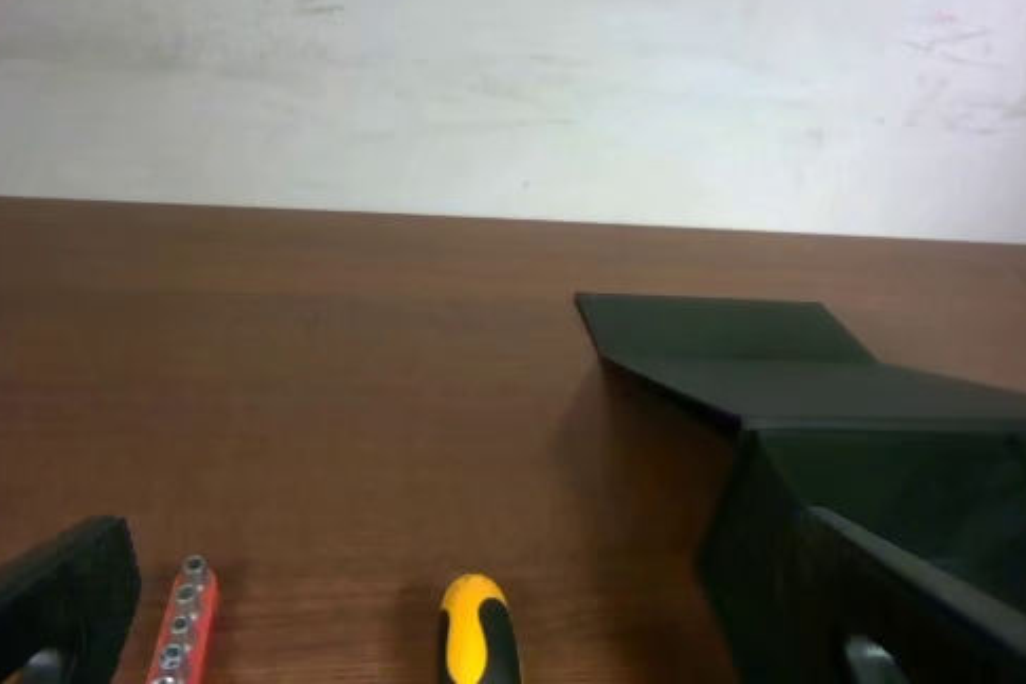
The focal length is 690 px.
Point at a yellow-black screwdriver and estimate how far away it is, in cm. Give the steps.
Pixel: (478, 642)
Endpoints: (440, 629), (511, 629)
Size in the image = 511 - 440 = 71 px
Real size: about 2.5 cm
Distance from the camera = focal length * real size / size in the image = 690 * 2.5 / 71 = 24.3 cm
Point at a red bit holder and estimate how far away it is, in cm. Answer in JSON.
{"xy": [193, 606], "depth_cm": 25.3}
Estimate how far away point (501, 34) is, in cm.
56.1
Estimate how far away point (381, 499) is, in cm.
33.1
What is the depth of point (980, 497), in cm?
30.2
